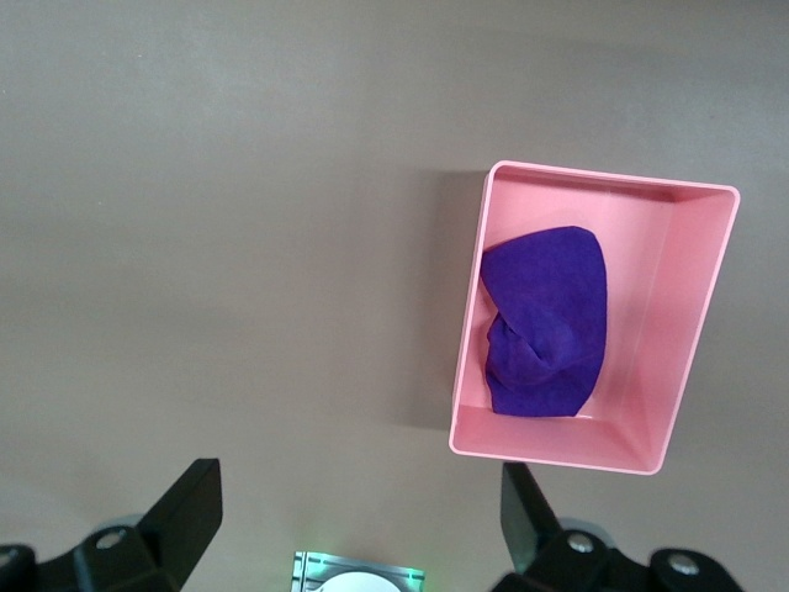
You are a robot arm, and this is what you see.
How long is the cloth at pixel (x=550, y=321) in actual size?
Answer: 23.8 cm
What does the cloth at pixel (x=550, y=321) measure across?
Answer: 13.0 cm
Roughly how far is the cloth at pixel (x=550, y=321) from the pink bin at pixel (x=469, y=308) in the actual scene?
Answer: 10.7 cm
